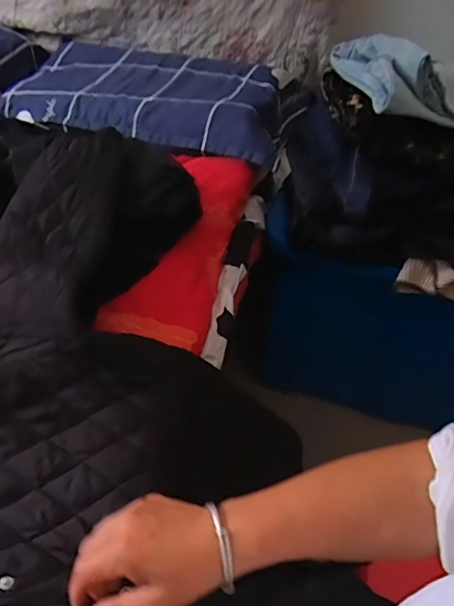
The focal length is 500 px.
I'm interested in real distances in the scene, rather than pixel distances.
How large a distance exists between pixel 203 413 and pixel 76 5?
1.092 m

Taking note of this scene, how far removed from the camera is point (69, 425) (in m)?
0.486

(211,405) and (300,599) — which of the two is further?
(211,405)

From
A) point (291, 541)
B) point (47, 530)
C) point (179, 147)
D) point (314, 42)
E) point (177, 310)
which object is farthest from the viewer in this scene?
point (314, 42)

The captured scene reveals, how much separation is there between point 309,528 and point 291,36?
41.77 inches

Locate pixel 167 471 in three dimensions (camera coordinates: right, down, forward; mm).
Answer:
(-59, 165, 482)

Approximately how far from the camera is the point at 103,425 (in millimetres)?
490

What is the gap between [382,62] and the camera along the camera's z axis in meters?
0.730

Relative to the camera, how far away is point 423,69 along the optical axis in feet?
2.244

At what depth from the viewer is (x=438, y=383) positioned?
101.0cm

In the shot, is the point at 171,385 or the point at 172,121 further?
the point at 172,121

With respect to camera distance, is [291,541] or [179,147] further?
[179,147]

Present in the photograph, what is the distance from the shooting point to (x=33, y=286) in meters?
0.541

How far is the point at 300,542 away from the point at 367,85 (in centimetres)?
64.7

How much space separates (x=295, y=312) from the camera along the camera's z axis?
1019mm

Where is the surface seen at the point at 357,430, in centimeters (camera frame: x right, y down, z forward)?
(28.9, 28.4, 111.6)

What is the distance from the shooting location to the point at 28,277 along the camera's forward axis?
56.0cm

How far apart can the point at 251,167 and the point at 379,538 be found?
69.5cm

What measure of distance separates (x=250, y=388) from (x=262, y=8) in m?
0.825

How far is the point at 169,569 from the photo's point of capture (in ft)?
1.148

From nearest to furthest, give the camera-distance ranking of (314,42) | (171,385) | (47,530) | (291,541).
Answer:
1. (291,541)
2. (47,530)
3. (171,385)
4. (314,42)

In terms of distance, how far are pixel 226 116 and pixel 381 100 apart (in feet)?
1.126

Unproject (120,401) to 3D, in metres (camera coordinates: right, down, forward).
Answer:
(-0.112, 0.104, 0.515)
